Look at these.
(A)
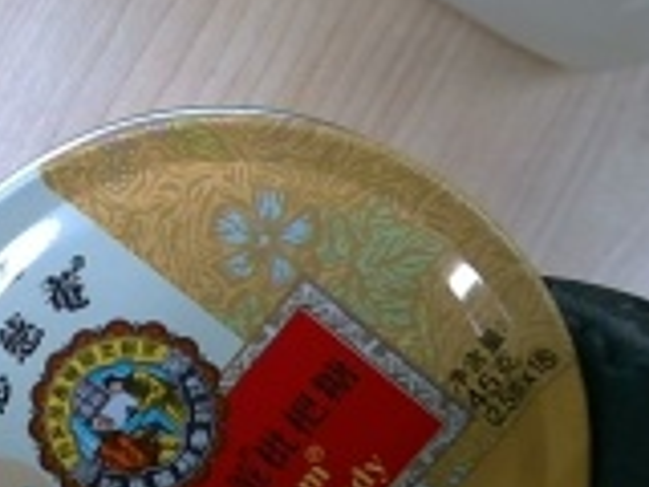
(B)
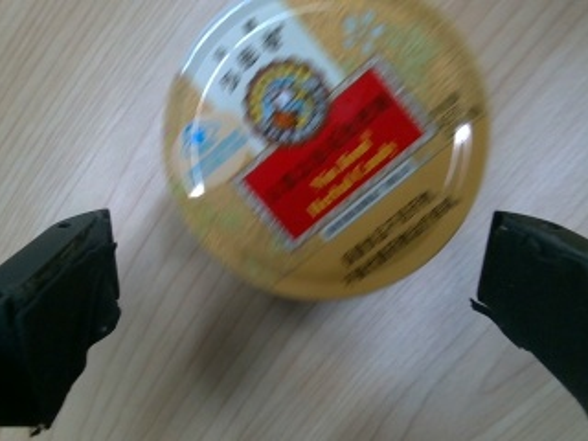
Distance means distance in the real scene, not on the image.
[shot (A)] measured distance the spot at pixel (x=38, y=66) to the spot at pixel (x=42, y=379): 15.6 centimeters
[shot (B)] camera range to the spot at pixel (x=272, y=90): 8.2 centimeters
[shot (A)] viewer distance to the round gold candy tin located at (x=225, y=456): 8.1 centimeters
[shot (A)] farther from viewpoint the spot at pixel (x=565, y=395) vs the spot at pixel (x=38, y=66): The spot at pixel (x=38, y=66)
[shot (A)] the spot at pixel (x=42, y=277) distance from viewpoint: 7.7 centimeters
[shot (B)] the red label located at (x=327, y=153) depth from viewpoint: 8.5 centimeters
